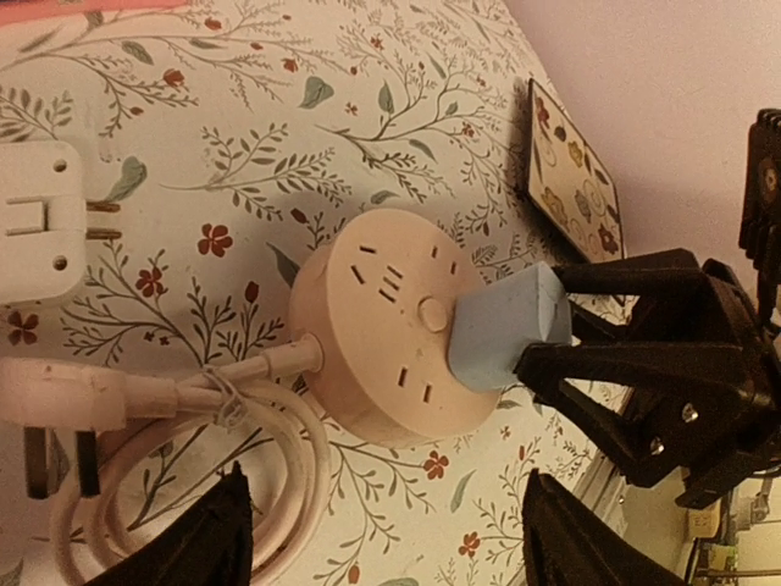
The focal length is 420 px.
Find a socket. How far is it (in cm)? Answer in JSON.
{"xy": [375, 293], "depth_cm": 15.1}
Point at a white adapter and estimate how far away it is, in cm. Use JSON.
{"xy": [44, 232], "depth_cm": 11.6}
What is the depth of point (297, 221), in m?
0.207
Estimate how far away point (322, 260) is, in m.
0.148
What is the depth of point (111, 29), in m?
0.159
